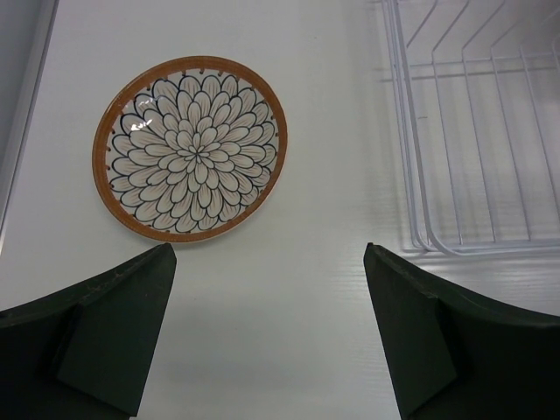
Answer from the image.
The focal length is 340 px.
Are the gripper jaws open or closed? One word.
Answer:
Open
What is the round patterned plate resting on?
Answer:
The plate is resting on a plain white surface.
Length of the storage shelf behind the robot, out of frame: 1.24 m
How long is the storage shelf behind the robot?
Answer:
The storage shelf behind the robot is 1.24 m long.
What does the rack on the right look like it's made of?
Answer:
White coated wire
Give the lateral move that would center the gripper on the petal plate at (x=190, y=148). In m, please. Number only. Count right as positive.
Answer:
-0.093
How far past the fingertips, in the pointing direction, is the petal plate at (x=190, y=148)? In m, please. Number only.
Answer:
0.211
